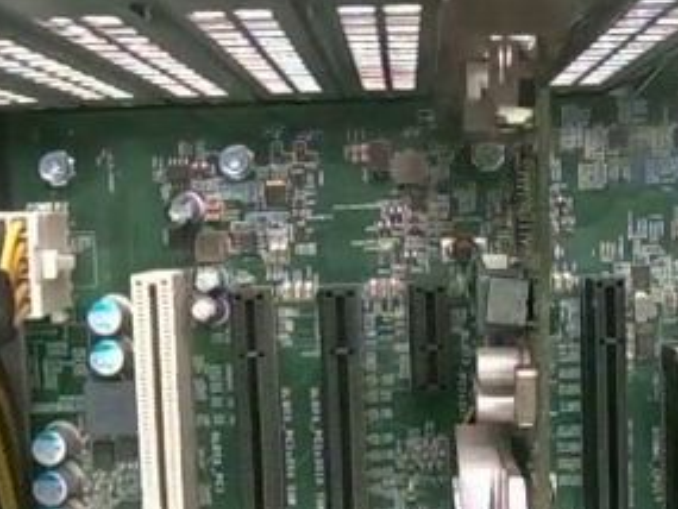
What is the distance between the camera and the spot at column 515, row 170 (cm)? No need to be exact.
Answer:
It's 22 cm away.
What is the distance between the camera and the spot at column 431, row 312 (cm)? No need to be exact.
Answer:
It's 21 cm away.
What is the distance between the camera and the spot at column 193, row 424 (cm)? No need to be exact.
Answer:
It's 22 cm away.
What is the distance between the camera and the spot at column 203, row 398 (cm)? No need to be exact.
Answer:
It's 22 cm away.
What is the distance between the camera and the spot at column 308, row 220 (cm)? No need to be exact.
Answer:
It's 22 cm away.
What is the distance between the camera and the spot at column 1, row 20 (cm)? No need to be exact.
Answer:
It's 13 cm away.
